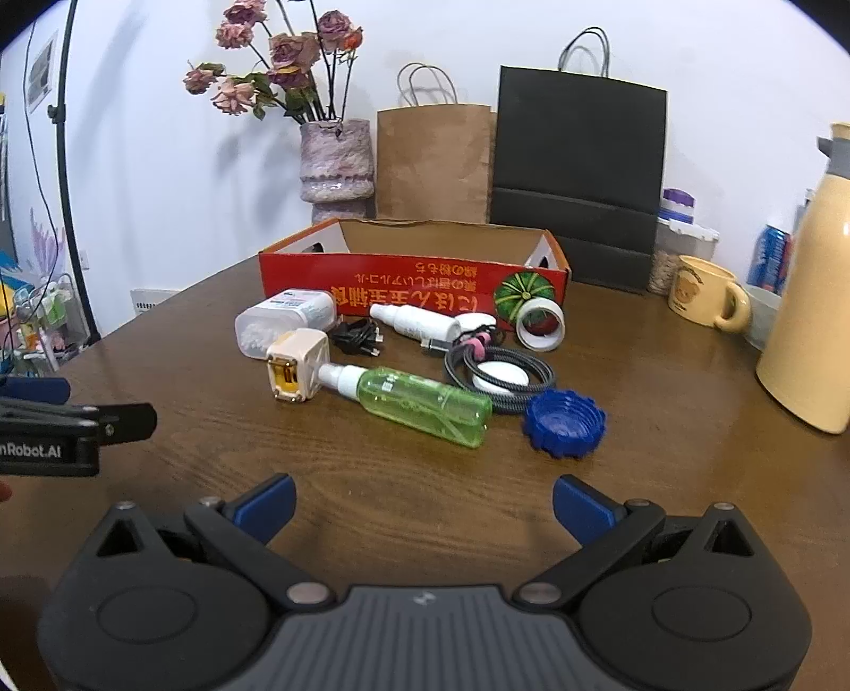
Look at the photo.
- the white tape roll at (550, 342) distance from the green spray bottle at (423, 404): 17 cm.
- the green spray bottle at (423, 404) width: 3 cm.
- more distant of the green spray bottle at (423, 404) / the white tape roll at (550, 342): The white tape roll.
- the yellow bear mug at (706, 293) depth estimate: 43 cm.
